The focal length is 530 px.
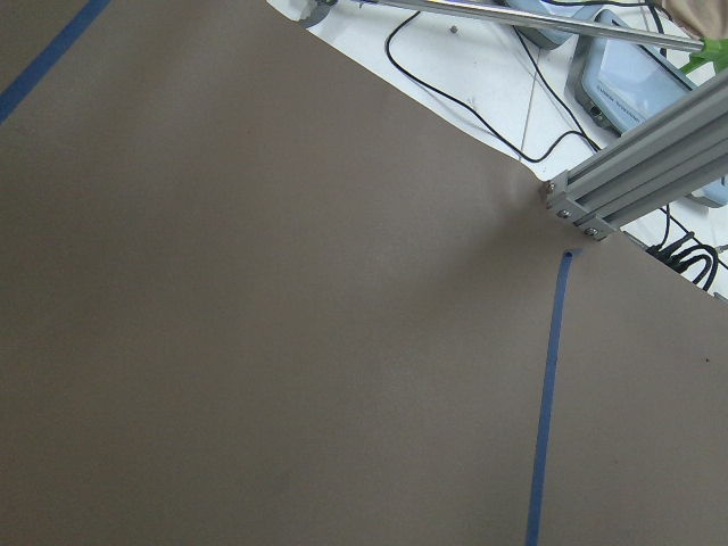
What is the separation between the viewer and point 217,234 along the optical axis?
323mm

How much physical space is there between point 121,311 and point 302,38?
9.90 inches

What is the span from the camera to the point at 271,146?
0.362 meters

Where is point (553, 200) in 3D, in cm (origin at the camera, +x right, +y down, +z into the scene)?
(16.4, -6.5, 46.0)

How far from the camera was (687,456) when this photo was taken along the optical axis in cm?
44.3

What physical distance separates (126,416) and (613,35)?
778mm

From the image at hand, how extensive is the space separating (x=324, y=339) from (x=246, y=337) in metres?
0.049

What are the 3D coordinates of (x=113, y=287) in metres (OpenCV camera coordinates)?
(-0.136, 0.006, 0.286)

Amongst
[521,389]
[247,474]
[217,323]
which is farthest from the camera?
[521,389]

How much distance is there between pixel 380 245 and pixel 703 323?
359 millimetres

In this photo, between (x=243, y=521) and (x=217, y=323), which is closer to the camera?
(x=243, y=521)

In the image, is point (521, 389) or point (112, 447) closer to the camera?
point (112, 447)

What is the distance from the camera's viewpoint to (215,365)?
0.970 ft

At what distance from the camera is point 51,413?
0.831ft

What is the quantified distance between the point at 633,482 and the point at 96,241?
0.413 m

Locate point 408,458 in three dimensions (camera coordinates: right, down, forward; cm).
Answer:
(2.7, 11.4, 32.8)

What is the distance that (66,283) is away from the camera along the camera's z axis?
0.276 meters

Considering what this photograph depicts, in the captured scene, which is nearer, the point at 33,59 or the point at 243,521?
the point at 243,521

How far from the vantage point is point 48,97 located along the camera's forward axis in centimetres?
30.5

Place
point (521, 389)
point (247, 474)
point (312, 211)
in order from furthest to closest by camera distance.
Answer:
point (521, 389)
point (312, 211)
point (247, 474)

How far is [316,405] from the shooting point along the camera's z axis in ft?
1.030

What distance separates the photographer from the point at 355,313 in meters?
0.347

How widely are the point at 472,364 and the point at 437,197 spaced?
0.132 meters
